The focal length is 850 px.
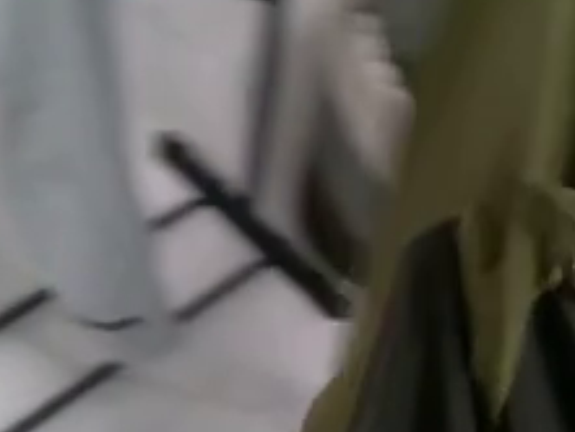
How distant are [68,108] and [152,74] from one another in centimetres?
88.4

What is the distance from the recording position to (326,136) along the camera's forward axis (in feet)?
3.567

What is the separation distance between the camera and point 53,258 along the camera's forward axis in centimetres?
74.1

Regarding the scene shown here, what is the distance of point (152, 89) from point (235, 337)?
47.8 cm

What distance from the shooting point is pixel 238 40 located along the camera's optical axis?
1.534m

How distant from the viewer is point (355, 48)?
3.011ft

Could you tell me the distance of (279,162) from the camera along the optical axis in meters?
1.362

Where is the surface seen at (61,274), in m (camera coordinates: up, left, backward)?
(-0.052, 0.194, -0.759)

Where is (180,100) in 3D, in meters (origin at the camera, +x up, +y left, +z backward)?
(0.188, 0.170, -1.430)

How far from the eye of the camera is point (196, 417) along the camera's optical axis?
1097 millimetres

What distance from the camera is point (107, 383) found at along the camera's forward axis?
1.108 metres

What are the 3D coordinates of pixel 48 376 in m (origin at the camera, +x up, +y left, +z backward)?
(-0.205, 0.300, -1.101)

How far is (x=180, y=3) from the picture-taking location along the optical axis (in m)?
1.563

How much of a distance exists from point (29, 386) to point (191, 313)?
0.743 feet

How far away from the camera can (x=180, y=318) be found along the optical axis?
3.863 feet
